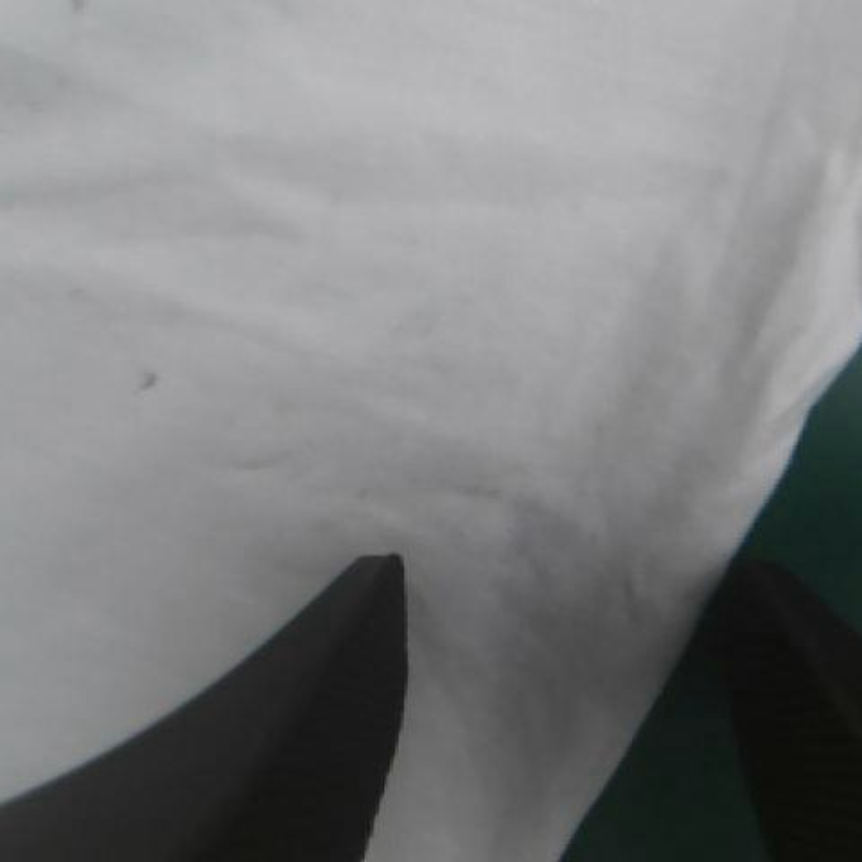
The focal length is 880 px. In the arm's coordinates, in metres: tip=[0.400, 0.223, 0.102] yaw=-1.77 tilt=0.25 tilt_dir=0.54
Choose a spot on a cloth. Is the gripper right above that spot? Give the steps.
Cloth: pixel (478, 288)
Spot straight below the gripper: (582, 583)
Offset right in the picture ≈ -0.017 m
Offset up in the picture ≈ 0.044 m
Picture right, in the arm's axes = (cos(yaw), sin(yaw)) = (cos(-1.77), sin(-1.77)) = (-0.198, -0.980)
Picture up, in the arm's axes = (-sin(yaw), cos(yaw)) = (0.980, -0.198)
Move = offset right · picture right + offset up · picture up = -0.017 · (-0.198, -0.980) + 0.044 · (0.980, -0.198) = (0.046, 0.008) m
Target = tip + move = (0.400, 0.223) + (0.046, 0.008) = (0.446, 0.231) m
Distance to move = √(0.046² + 0.008²) = 0.047 m
Lined up (within 0.02 m)? 0.047 ≥ 0.02, so no
